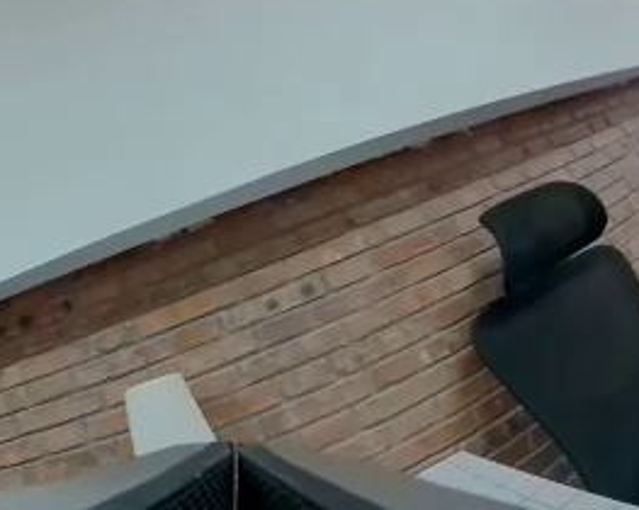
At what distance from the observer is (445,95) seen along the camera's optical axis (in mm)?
879

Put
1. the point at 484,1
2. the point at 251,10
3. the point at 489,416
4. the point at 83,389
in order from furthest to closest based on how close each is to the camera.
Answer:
the point at 484,1
the point at 251,10
the point at 489,416
the point at 83,389

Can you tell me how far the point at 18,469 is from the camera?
57.4 cm

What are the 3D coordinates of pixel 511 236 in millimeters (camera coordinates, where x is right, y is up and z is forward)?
(384, 37, 726)

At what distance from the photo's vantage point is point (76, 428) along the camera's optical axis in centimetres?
63.5

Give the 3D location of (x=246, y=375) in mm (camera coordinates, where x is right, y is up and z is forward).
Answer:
(-147, -254, 739)

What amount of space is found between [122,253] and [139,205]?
6.80 inches

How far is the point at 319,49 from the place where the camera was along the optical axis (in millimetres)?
871

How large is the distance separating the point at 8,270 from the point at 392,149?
91.8cm

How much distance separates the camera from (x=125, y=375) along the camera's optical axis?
0.693 meters

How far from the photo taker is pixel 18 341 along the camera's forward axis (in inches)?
26.22

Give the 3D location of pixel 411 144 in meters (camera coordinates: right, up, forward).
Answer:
(0.235, 0.274, 0.920)

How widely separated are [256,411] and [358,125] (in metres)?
0.655

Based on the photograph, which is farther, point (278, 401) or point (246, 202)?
point (246, 202)

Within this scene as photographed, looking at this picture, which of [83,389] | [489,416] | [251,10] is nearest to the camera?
[83,389]

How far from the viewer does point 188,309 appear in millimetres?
762

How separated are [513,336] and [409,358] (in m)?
0.222

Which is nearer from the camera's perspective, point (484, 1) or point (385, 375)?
point (385, 375)

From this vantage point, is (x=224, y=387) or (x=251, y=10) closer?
(x=224, y=387)

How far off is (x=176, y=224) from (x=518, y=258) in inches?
27.68

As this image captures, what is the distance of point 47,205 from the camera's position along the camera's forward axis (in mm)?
641

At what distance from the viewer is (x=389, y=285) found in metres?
0.851

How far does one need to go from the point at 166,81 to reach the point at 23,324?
0.690 m
